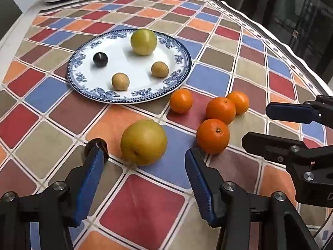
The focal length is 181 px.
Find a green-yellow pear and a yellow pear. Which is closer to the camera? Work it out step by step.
Green-yellow pear: pixel (143, 41), depth ≈ 29.4 cm
Yellow pear: pixel (143, 142), depth ≈ 16.6 cm
Compare the depths: 16.6 < 29.4
Answer: yellow pear
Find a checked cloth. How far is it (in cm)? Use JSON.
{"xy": [146, 214], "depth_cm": 15.7}
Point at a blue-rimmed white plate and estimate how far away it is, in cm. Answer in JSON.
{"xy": [176, 59], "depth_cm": 30.7}
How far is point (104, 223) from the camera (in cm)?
15.0
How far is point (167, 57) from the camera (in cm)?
32.0
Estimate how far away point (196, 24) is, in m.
0.435
